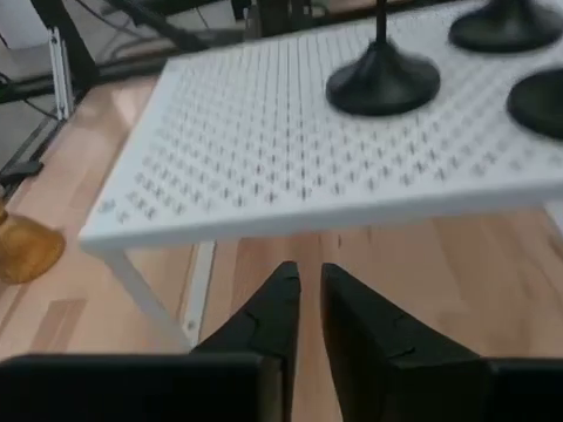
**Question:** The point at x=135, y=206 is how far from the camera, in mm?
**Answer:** Approximately 202 millimetres.

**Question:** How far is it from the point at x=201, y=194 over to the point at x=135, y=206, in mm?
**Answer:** Approximately 37 millimetres.

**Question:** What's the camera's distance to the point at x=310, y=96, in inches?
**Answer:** Approximately 9.8 inches.

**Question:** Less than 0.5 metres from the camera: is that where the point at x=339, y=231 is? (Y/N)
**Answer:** Y.

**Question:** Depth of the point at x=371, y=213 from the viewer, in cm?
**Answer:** Approximately 17.5 centimetres.

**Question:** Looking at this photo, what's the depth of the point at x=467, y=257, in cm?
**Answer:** Approximately 29.6 centimetres.

